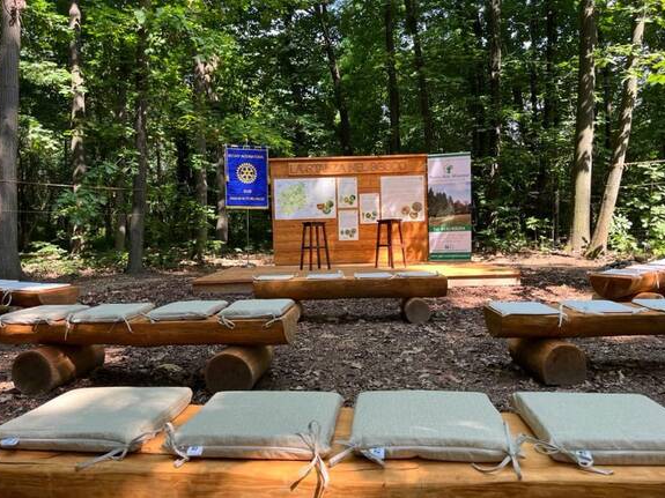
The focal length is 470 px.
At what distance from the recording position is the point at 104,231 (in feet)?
79.5

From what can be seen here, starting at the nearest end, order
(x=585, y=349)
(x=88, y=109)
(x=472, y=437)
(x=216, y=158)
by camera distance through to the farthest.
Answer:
(x=472, y=437) < (x=585, y=349) < (x=88, y=109) < (x=216, y=158)

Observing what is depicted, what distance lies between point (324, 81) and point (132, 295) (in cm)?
1308

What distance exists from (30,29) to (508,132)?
45.5 feet

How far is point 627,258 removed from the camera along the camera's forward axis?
383 inches

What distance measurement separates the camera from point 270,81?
1722 centimetres

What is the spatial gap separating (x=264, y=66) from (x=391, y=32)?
15.8 feet

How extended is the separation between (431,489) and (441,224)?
7.89 m

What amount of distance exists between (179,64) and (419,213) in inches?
254

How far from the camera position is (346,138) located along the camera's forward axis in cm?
1712

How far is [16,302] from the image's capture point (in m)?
4.81

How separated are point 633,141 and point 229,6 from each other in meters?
12.5

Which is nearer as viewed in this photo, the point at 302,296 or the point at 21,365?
the point at 21,365

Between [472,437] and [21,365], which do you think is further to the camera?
[21,365]

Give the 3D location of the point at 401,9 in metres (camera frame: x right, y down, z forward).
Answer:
(2.42, -8.33, 16.23)

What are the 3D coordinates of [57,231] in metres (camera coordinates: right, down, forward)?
(-12.33, -0.78, 21.03)

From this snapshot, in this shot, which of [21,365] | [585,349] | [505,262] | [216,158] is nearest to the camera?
[21,365]

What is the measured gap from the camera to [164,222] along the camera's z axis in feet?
46.1

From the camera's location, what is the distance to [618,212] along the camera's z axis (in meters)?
12.2

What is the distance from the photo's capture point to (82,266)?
36.7ft

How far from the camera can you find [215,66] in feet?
39.5

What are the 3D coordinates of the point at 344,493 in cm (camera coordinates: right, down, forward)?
(3, 70, 134)

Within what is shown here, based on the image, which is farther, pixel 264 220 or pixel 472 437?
pixel 264 220
